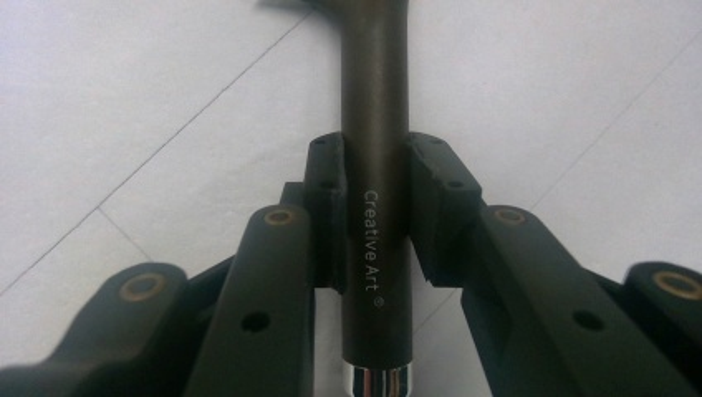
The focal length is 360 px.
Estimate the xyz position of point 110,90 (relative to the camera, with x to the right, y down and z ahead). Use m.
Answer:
(-0.071, -0.032, 0.106)

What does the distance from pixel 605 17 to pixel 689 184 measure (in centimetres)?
6.2

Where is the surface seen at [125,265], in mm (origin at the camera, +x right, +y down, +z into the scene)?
(-66, 20, 104)

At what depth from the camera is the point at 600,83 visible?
0.117 meters

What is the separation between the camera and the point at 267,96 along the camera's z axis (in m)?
0.109

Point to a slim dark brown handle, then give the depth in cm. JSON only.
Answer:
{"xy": [376, 124], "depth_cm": 9.0}

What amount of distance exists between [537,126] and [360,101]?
2.46 inches

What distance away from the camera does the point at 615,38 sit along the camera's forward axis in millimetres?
118

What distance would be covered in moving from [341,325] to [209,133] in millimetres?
68

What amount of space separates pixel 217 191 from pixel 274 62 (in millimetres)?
43

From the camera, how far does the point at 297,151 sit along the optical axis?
0.109 metres

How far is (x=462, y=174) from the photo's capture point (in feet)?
0.276

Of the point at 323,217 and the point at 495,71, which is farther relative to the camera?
the point at 495,71

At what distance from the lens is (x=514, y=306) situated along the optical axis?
0.209 ft

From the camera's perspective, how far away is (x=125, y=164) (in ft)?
0.345

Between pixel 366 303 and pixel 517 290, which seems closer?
pixel 517 290

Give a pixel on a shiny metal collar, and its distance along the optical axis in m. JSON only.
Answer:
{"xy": [376, 381], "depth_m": 0.090}

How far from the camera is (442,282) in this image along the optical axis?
87 millimetres
